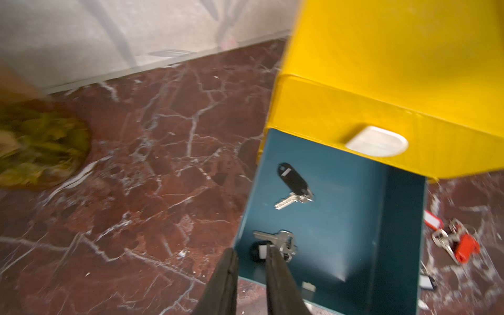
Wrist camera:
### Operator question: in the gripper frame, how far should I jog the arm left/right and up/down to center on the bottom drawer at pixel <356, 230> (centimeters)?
right 14.0 centimetres, then down 10.0 centimetres

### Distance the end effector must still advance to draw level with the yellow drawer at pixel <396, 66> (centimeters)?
approx. 8.2 centimetres

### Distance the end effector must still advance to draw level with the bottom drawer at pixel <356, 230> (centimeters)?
approx. 10.6 centimetres

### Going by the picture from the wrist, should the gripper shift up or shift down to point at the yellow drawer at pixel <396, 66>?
up

